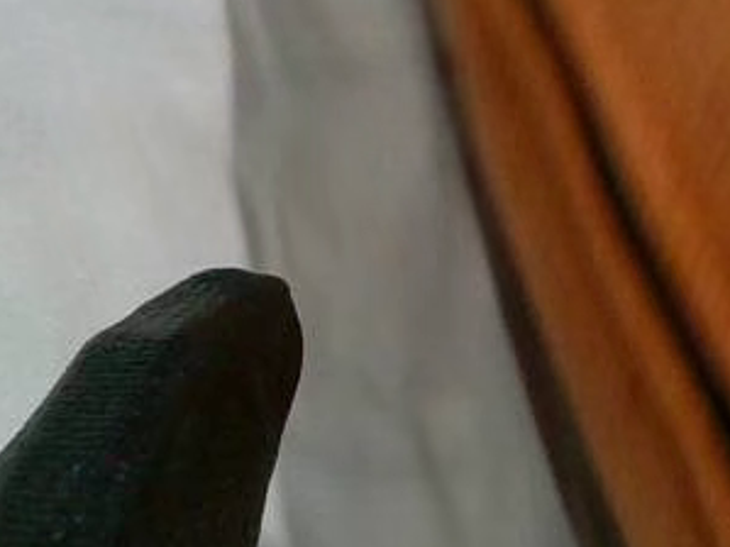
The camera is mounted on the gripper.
Q1. Checking: how far is pixel (709, 194) from my camera right now?
A. 12 centimeters B. 5 centimeters C. 8 centimeters D. 18 centimeters
A1. A

Q2. Tell me the distance from the viewpoint to pixel (252, 69).
A. 51 centimeters B. 106 centimeters C. 24 centimeters
A2. C

Q3. i need the depth for pixel (79, 8)
A. 6 centimeters B. 23 centimeters C. 11 centimeters
A3. B

Q4. Which is the far one, pixel (682, 277) or pixel (325, 240)?
A. pixel (682, 277) B. pixel (325, 240)
A4. B

Q5. Which is nearer to us in this shot, pixel (18, 472) or pixel (401, 423)?
A. pixel (401, 423) B. pixel (18, 472)
A5. B

